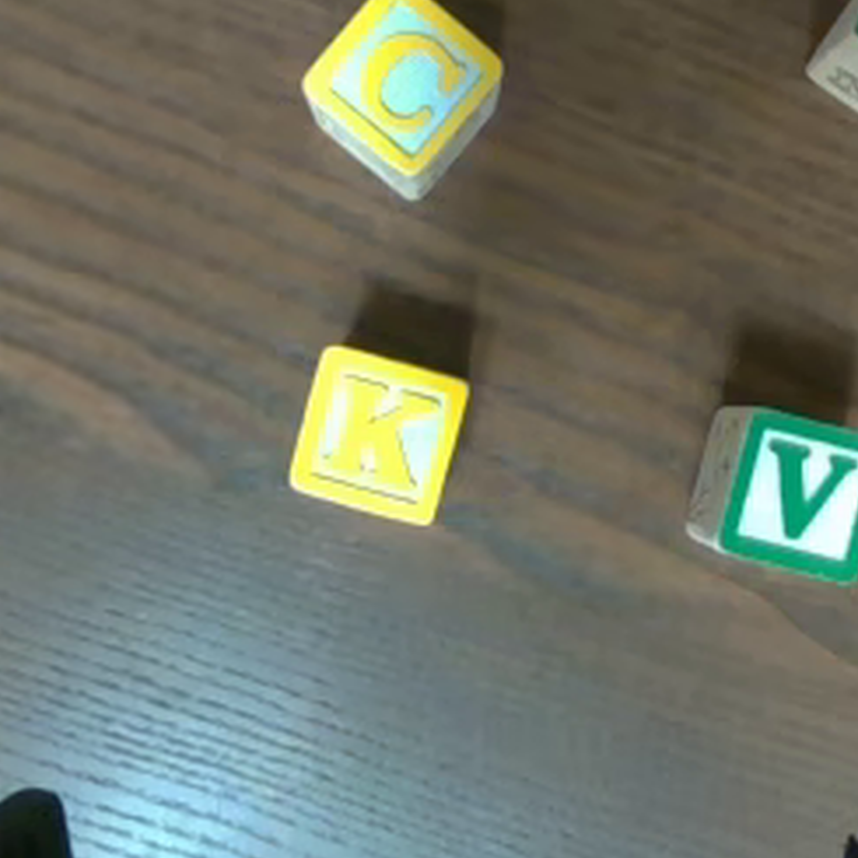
the yellow-faced cube @ (386,407)_width (mm): 30
